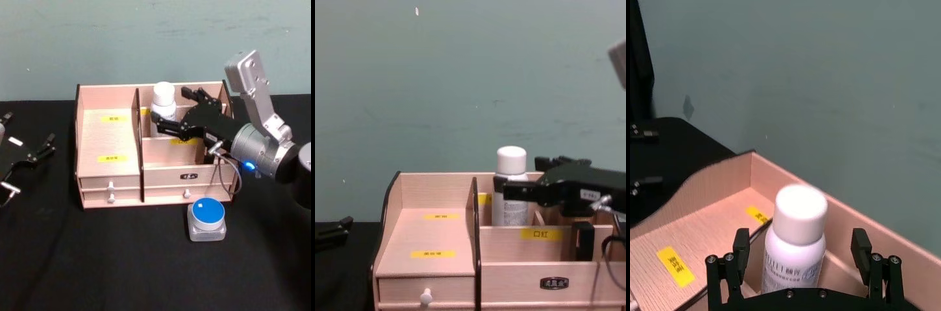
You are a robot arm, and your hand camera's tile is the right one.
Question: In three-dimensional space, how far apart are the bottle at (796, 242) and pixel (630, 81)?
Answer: 87.8 cm.

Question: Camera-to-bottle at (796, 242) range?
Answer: 16.2 cm.

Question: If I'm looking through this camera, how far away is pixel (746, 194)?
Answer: 34.0 cm.

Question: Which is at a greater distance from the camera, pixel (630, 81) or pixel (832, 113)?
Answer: Pixel (630, 81).

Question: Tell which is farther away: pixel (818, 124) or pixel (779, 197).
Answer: Pixel (818, 124).

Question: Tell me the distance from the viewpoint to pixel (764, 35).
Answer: 45.4 cm.

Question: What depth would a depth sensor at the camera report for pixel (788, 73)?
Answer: 44.0 cm.

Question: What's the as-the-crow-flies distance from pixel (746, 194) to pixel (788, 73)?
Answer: 22.4 cm.

